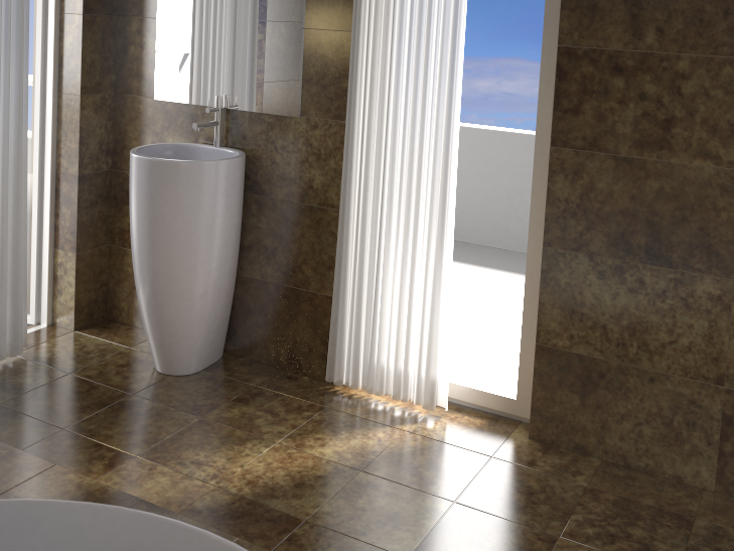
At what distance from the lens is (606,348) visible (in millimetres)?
3113

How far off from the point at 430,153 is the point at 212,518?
1.41 m

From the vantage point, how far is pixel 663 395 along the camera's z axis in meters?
3.06

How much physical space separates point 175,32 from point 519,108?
581 inches

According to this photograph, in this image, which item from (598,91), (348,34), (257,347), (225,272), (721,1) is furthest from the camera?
(257,347)

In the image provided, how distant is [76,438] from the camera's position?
3.17 meters

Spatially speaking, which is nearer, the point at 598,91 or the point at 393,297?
the point at 598,91

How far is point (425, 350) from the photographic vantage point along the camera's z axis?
3429 millimetres

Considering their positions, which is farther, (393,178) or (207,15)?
(207,15)

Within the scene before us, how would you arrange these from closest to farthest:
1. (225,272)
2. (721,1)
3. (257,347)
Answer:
(721,1)
(225,272)
(257,347)

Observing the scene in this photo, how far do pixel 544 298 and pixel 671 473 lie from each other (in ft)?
2.28

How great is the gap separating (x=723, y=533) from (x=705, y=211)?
3.17 feet

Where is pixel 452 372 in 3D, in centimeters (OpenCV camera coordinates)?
(37, 41, 395)

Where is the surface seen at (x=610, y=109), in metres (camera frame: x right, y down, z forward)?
(0.83, -0.56, 2.90)

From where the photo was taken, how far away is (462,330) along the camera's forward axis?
14.6ft

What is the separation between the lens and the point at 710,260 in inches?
113

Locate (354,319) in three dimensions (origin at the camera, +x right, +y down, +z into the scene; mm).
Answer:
(-47, 165, 3519)

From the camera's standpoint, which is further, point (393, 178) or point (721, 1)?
point (393, 178)

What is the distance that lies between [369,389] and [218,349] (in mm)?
694

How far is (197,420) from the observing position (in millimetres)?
3343

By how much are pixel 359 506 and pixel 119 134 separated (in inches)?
81.3

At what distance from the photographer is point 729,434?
2988mm

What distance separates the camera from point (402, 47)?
3.18 m
